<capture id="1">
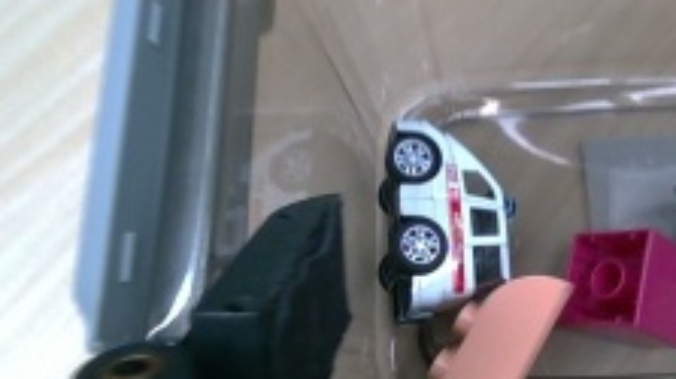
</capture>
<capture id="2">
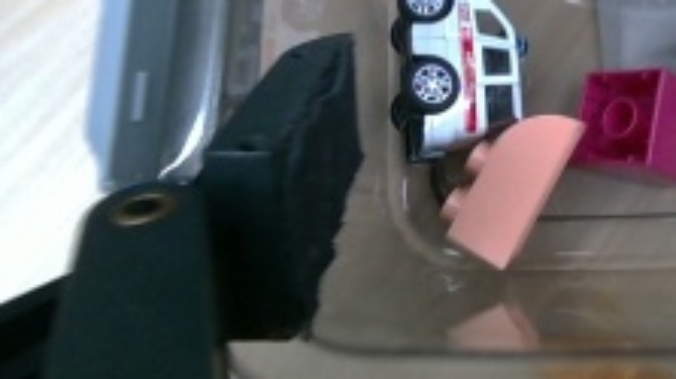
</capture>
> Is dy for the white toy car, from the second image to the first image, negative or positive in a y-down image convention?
positive
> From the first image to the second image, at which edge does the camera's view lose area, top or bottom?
top
